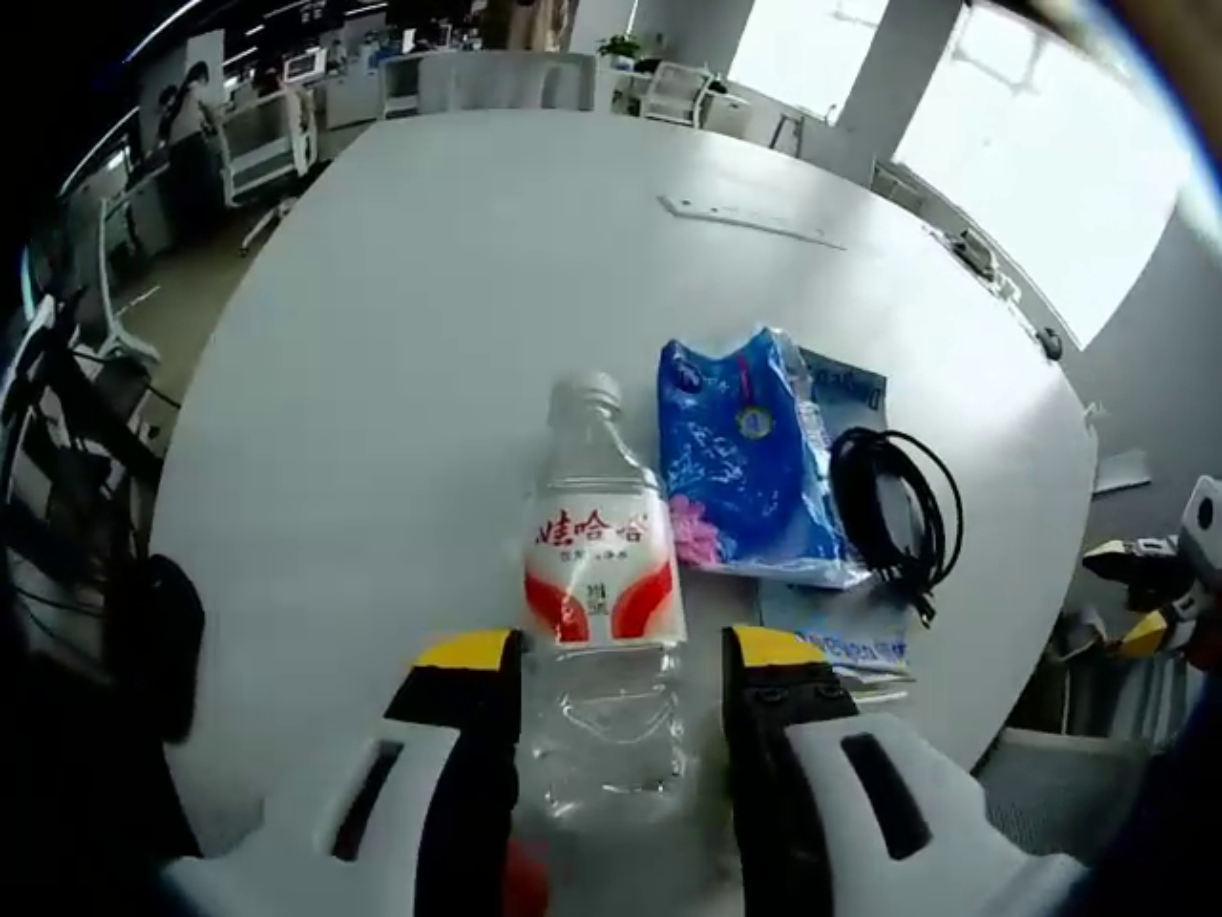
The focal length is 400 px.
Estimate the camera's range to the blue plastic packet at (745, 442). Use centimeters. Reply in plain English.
The blue plastic packet at (745, 442) lies at roughly 18.4 cm from the camera.
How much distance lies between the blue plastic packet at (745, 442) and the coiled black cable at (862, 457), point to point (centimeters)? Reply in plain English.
The actual distance between the blue plastic packet at (745, 442) and the coiled black cable at (862, 457) is close to 8.4 cm.
